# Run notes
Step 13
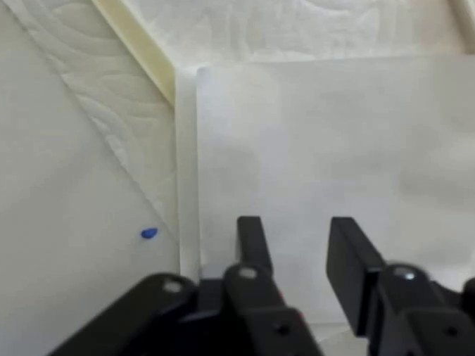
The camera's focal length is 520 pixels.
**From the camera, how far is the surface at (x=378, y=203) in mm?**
222 mm, roughly.

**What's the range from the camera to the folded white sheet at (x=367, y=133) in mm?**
Close to 206 mm.

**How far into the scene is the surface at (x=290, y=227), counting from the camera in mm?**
The surface at (x=290, y=227) sits about 221 mm away.

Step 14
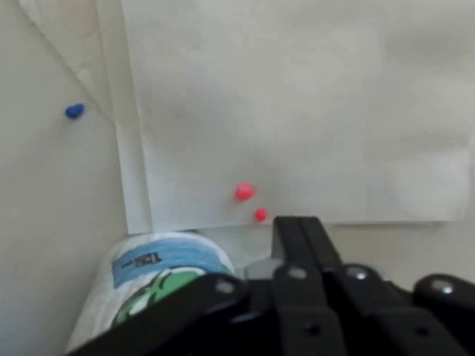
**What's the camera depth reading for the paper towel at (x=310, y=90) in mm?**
I'd say 184 mm.

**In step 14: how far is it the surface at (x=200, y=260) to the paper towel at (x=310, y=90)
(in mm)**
Roughly 73 mm.

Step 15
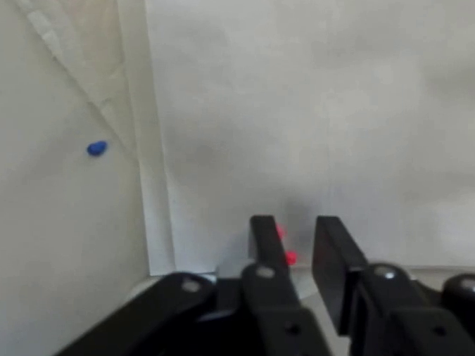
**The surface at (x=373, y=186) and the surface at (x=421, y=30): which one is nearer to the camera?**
The surface at (x=421, y=30).

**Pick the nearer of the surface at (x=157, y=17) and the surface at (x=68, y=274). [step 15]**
The closer one is the surface at (x=157, y=17).

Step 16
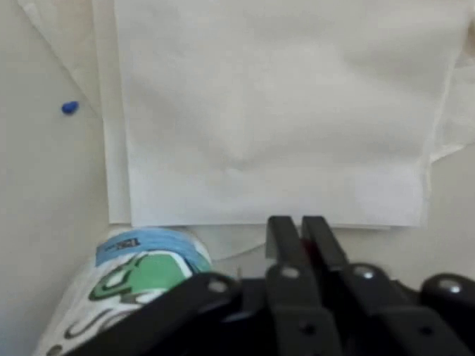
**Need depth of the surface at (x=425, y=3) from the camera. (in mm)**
About 194 mm from the camera.

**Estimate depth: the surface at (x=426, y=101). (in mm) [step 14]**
I'd say 192 mm.

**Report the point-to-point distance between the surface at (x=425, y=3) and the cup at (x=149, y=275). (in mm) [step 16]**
Roughly 140 mm in a straight line.

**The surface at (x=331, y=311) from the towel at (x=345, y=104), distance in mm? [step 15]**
Straight line: 65 mm.

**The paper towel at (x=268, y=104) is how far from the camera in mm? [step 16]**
Approximately 207 mm.

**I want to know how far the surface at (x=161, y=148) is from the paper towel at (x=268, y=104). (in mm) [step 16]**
The distance is about 47 mm.

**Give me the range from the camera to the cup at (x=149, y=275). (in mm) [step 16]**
Roughly 185 mm.

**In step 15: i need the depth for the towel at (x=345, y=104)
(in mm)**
170 mm.

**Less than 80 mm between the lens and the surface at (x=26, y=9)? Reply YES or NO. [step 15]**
NO

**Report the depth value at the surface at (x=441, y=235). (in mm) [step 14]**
226 mm.

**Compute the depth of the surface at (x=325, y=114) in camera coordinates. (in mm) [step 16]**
212 mm or so.

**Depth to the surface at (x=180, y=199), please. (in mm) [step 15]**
Somewhere near 181 mm.

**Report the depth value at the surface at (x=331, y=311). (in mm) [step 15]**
It's 154 mm away.

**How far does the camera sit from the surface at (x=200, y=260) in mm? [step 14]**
Depth: 192 mm.

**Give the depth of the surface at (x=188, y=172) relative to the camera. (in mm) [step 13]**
The camera is 203 mm from the surface at (x=188, y=172).

